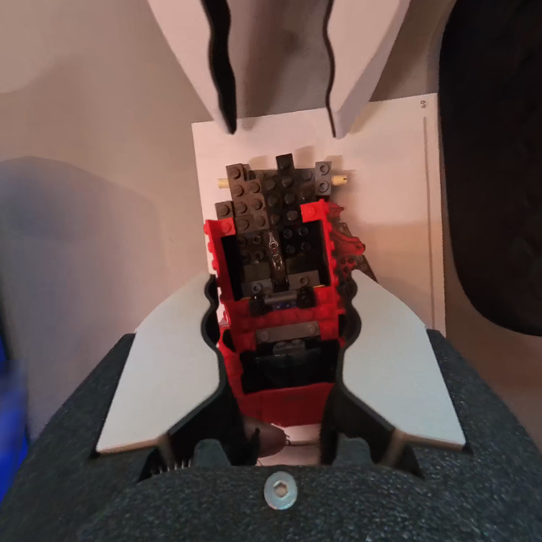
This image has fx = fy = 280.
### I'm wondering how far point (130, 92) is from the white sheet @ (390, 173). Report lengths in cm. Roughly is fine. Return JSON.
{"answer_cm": 15}

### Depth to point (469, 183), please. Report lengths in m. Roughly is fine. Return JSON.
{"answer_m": 0.14}

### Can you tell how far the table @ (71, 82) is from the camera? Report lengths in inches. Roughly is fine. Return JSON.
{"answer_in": 7}

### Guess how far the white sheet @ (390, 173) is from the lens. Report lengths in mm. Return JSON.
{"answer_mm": 152}

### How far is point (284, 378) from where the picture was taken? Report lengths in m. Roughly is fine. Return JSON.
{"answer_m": 0.13}

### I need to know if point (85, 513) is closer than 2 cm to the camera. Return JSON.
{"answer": false}

